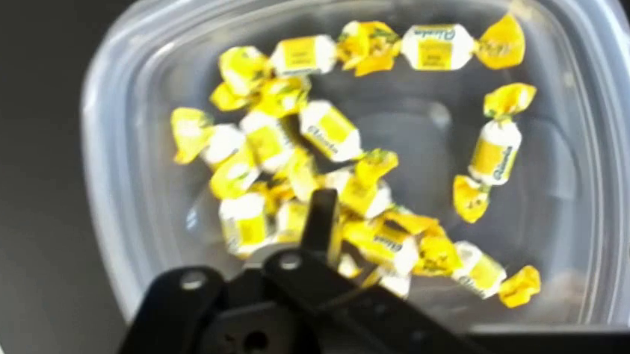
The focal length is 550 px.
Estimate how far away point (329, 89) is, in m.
0.23
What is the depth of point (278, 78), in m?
0.23
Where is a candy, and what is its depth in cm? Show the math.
Pixel: (303, 56)
Edge pixels: (269, 58), (336, 53)
Apparent span = √((336 - 269)² + (58 - 53)²) = 67 px
Real span ≈ 2.7 cm
Depth = focal length × real span / apparent span = 550 × 2.7 / 67 = 22.2 cm
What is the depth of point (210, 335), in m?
0.10
